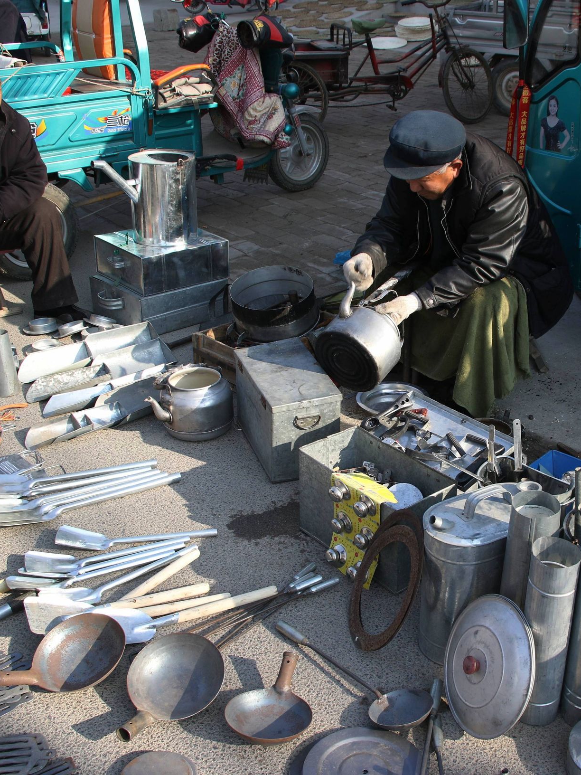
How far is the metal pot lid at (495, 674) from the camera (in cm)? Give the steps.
Opposite edges: (487, 594), (494, 738)
Actual size across the line of sight ≈ 40.5 cm
Apparent size = √((494 − 487)² + (738 − 594)²) = 144 px
Focal length ≈ 870 px
Distance from the camera = focal length × actual size ÷ apparent size = 870 × 40.5 ÷ 144 = 244.7 cm
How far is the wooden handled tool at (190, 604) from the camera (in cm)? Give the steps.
Opposite edges: (142, 611), (230, 595)
Actual size across the line of sight ≈ 30.5 cm
Apparent size = √((230 − 142)² + (611 − 595)²) = 89 px
Distance from the camera = focal length × actual size ÷ apparent size = 870 × 30.5 ÷ 89 = 298.1 cm
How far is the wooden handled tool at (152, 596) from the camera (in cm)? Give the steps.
Opposite edges: (110, 605), (209, 585)
Actual size across the line of sight ≈ 35.1 cm
Apparent size = √((209 − 110)² + (605 − 585)²) = 101 px
Distance from the camera = focal length × actual size ÷ apparent size = 870 × 35.1 ÷ 101 = 302.3 cm
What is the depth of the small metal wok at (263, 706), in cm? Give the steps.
Opposite edges: (226, 721), (298, 656)
Actual size across the line of sight ≈ 28.7 cm
Apparent size = √((298 − 226)² + (721 − 656)²) = 97 px
Distance from the camera = focal length × actual size ÷ apparent size = 870 × 28.7 ÷ 97 = 257.4 cm
